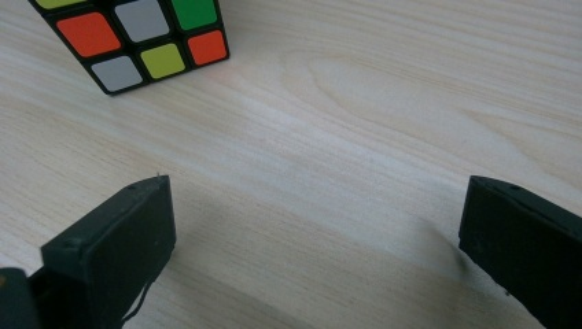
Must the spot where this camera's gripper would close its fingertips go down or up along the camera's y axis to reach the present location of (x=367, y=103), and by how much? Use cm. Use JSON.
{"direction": "up", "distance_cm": 3.3}

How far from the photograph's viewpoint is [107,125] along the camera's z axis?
0.400ft

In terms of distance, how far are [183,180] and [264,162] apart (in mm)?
31

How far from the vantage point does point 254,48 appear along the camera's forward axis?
0.466 ft

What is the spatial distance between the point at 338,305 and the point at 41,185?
0.375 ft

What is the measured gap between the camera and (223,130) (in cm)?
12.1

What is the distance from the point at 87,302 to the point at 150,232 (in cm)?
2.0

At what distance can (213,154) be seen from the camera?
0.380ft

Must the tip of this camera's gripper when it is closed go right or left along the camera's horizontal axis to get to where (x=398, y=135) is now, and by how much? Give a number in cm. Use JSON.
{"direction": "right", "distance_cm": 3.5}

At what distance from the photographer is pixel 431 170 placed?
0.372 ft

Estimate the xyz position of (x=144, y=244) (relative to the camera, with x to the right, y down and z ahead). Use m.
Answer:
(-0.033, 0.018, 0.067)

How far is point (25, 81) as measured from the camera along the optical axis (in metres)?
0.132

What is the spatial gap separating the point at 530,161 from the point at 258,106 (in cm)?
11.0

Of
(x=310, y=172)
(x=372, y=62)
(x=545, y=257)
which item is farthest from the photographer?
(x=372, y=62)

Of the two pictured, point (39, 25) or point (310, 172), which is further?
point (39, 25)

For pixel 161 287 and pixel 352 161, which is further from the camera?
pixel 352 161

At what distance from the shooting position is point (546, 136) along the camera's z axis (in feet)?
0.395

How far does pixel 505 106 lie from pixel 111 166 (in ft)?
0.537

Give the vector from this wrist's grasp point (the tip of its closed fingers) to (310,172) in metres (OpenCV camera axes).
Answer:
(-0.001, -0.004, 0.000)

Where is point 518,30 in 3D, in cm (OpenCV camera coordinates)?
(11.5, -6.7, 14.9)

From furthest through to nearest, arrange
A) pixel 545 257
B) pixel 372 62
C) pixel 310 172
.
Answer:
pixel 372 62 > pixel 310 172 > pixel 545 257

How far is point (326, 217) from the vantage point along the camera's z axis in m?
0.105

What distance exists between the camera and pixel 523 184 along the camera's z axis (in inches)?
4.38

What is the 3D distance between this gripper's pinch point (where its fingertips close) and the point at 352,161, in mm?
17

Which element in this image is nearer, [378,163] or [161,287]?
[161,287]

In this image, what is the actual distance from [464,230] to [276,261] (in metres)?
0.057

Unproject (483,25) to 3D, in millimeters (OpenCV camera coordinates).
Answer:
(99, -71, 151)
